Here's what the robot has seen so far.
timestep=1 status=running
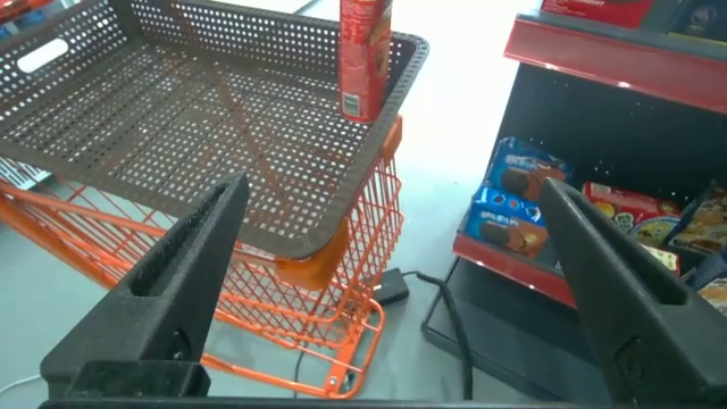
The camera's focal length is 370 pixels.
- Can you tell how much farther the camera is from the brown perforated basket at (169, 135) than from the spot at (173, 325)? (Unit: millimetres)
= 399
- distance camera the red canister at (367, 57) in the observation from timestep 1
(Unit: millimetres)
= 418
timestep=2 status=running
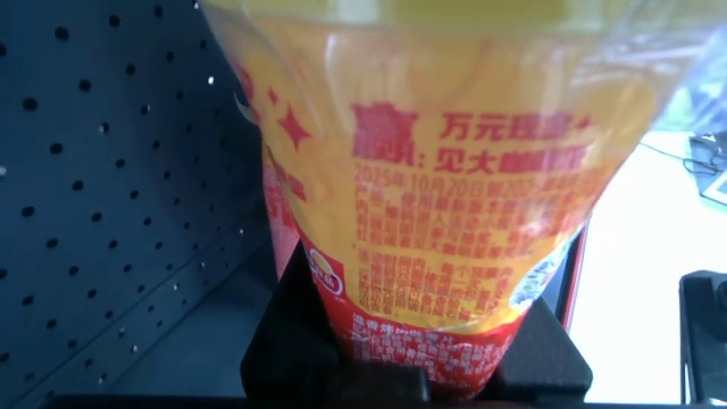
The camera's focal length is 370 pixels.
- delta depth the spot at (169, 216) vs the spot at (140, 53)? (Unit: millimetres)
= 58
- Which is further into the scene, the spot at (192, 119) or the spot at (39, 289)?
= spot at (192, 119)
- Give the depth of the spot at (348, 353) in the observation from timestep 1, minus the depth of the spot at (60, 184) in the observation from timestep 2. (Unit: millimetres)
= 779
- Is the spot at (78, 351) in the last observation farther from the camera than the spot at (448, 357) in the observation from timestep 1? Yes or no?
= No
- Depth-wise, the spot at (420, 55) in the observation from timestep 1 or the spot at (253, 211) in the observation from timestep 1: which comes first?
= spot at (253, 211) in the observation from timestep 1
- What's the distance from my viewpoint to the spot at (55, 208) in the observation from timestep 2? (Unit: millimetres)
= 194
